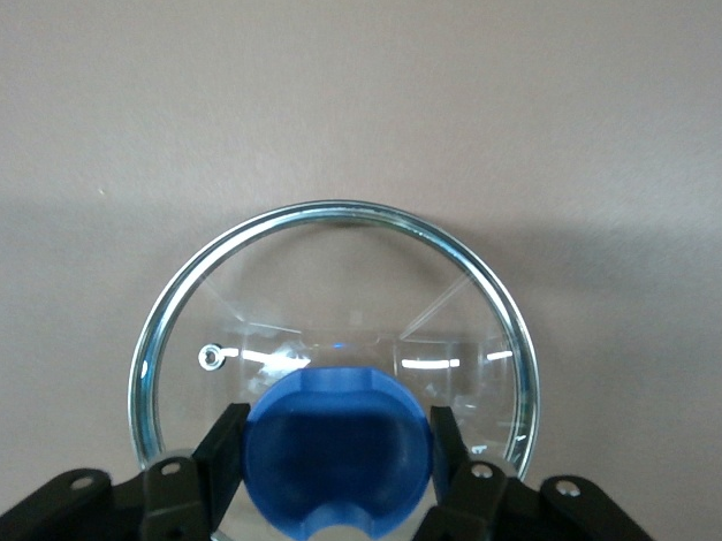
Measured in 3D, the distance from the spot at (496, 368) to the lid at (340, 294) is 8.5 cm.
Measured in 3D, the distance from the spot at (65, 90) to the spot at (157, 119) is 4.9 cm.
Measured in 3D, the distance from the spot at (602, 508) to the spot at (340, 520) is 7.8 cm.
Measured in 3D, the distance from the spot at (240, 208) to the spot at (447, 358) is 12.8 cm.
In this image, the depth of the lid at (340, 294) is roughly 22.2 cm.
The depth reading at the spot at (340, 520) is 13.8 cm.
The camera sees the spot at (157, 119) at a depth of 22.3 cm.
